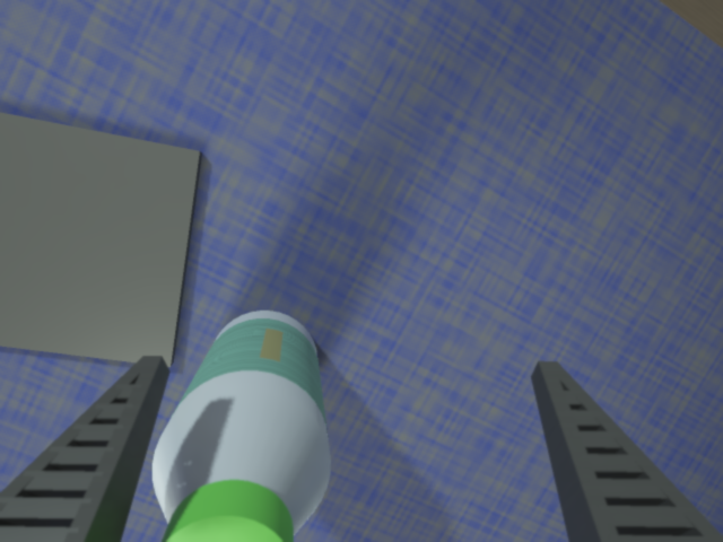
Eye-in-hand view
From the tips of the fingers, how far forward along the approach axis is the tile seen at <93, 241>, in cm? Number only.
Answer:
9.0
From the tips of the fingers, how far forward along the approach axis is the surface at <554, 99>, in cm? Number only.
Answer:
16.0
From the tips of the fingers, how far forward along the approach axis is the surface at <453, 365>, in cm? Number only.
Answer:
7.5
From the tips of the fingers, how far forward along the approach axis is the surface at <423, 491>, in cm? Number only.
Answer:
3.0
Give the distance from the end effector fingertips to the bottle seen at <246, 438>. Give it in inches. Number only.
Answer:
1.4
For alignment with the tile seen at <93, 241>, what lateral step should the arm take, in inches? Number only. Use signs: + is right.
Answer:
-4.6
